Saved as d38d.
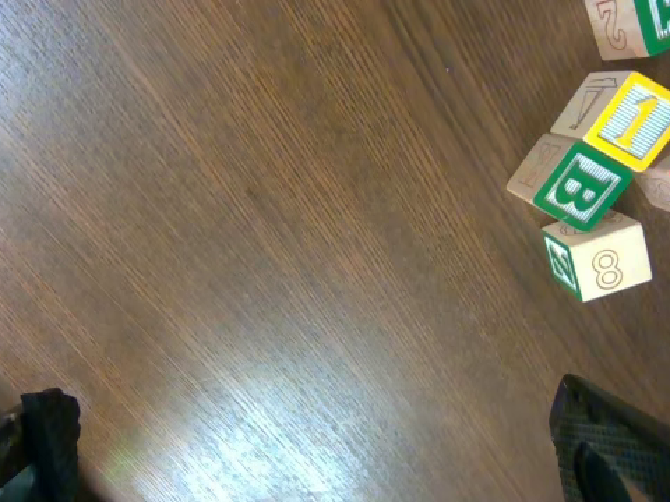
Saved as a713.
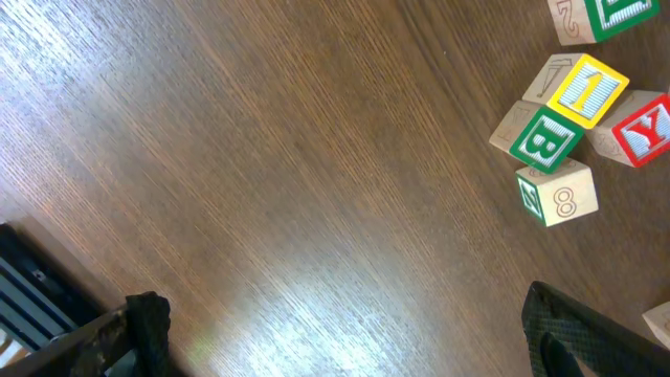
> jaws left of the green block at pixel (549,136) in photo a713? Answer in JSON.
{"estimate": true}
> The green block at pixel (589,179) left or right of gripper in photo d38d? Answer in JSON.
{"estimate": "right"}
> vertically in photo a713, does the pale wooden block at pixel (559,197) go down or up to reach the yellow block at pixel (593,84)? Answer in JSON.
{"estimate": "up"}
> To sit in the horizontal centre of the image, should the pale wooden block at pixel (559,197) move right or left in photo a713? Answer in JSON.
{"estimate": "left"}
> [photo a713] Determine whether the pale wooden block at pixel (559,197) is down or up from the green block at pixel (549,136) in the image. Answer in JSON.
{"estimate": "down"}
